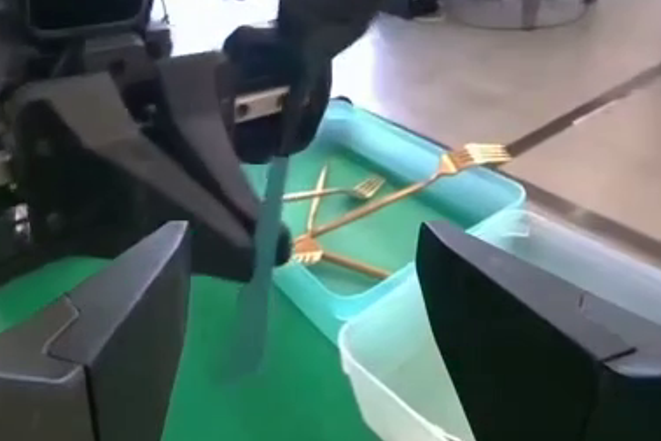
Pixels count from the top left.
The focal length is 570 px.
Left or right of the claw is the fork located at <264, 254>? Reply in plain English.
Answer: It's left for the fork located at <264, 254>.
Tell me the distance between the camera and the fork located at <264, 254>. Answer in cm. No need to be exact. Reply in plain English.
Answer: Somewhere near 14cm.
